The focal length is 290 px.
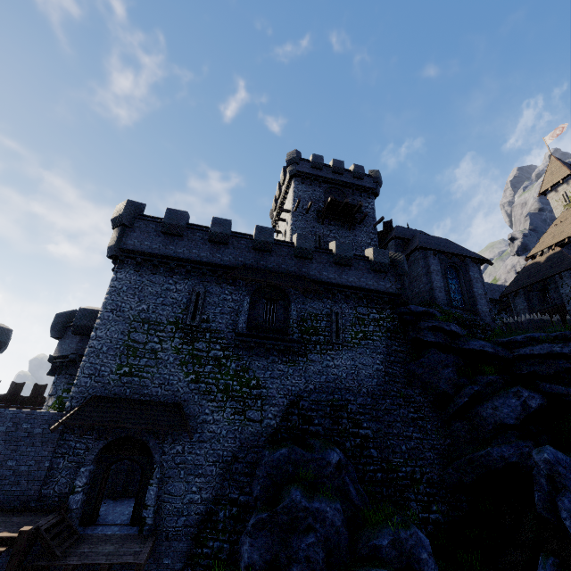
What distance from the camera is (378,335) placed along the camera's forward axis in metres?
19.9

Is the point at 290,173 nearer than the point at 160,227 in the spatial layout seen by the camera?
No

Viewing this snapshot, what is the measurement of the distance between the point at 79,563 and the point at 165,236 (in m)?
15.6

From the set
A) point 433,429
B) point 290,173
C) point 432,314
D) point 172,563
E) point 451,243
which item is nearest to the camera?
point 172,563

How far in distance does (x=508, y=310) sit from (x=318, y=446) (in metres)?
28.9

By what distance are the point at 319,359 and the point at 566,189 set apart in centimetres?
4084

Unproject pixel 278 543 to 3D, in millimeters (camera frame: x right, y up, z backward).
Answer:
(-264, -10199, -11273)

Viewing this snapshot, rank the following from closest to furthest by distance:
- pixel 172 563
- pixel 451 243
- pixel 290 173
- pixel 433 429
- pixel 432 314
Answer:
pixel 172 563, pixel 433 429, pixel 432 314, pixel 451 243, pixel 290 173

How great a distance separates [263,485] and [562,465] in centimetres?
1269

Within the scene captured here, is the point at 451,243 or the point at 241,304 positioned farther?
the point at 451,243

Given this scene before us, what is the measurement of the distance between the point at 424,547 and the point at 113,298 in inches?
767

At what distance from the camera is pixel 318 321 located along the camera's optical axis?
19.3 metres

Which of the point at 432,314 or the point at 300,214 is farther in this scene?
the point at 300,214

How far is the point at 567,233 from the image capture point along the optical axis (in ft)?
96.2

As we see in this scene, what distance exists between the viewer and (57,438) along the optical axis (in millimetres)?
13586

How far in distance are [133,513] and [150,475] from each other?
5.29 feet

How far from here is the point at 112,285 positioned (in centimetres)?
1720

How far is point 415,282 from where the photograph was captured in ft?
78.0

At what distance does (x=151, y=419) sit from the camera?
47.2 feet

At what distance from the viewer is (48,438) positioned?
1352cm

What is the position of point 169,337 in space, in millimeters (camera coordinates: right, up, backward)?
(-6747, -3048, -16672)

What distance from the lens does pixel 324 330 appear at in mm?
19109

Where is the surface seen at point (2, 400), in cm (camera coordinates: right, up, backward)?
(-2595, -1050, -2616)
